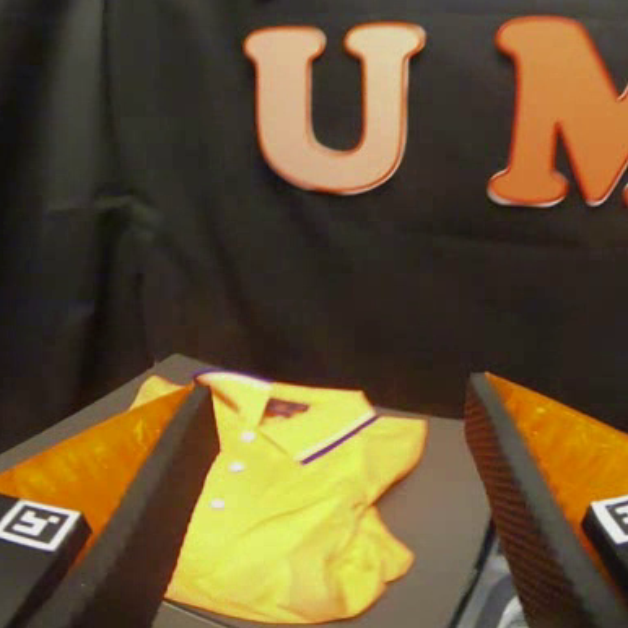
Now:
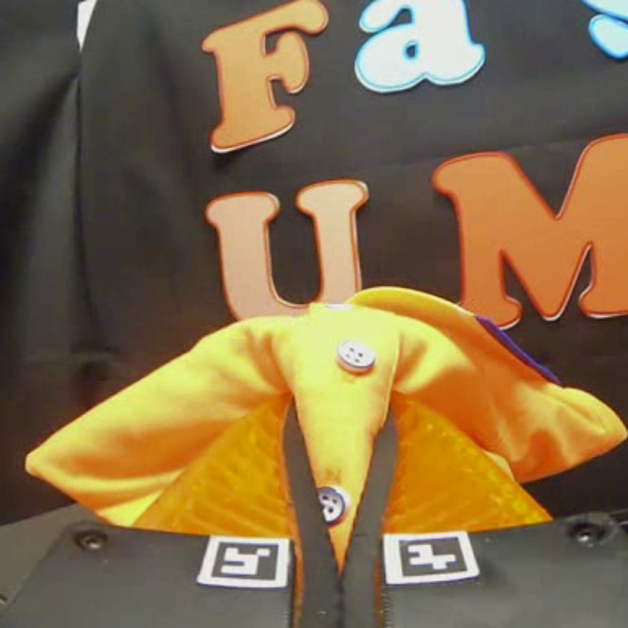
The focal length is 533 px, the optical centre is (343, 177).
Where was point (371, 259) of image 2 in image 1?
[420, 110]
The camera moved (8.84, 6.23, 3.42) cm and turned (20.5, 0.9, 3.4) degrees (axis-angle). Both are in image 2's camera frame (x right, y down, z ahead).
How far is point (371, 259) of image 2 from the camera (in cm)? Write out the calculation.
Same point in image 1: (420, 110)
Lens distortion: too large to triangulate
Estimated depth: about 89.2 cm
